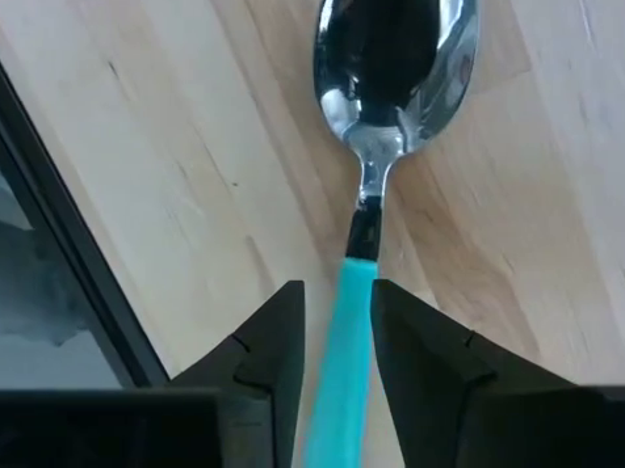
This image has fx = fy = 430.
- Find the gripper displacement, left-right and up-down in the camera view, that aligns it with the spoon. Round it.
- 1 cm right, 6 cm up
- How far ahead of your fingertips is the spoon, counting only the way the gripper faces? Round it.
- 1 cm
